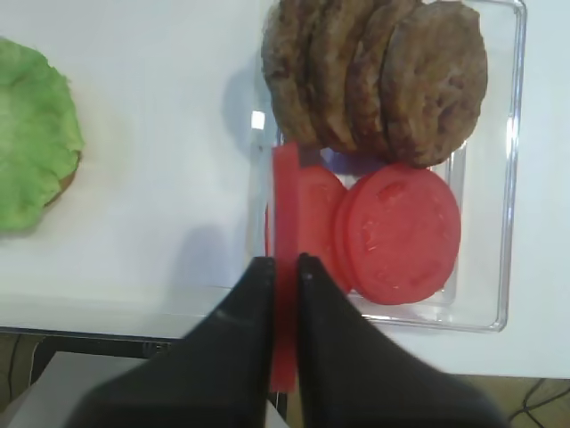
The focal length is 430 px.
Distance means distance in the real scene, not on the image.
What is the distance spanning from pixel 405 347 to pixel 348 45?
190 millimetres

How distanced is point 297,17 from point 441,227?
0.149 metres

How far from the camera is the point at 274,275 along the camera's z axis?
0.352 feet

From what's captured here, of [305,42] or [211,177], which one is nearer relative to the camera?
[305,42]

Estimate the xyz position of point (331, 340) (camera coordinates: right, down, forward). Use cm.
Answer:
(0.8, 2.4, 7.5)

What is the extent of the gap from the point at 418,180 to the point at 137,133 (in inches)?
6.93

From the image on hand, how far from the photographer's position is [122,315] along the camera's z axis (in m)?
0.269

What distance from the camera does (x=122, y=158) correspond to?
0.274 metres

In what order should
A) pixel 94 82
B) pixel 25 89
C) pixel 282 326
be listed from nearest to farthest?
pixel 282 326
pixel 25 89
pixel 94 82

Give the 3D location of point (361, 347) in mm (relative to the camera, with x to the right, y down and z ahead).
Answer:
(12, 24, 73)

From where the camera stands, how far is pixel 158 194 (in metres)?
0.275

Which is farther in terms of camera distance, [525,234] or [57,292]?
[525,234]

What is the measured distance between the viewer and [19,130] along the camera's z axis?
0.826 feet

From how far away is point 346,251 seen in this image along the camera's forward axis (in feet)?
0.798

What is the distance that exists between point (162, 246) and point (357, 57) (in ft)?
0.529

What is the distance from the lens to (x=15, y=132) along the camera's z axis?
0.825 feet

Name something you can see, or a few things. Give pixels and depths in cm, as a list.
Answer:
- side container (509,178): 29.4 cm

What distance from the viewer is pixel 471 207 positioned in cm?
29.1
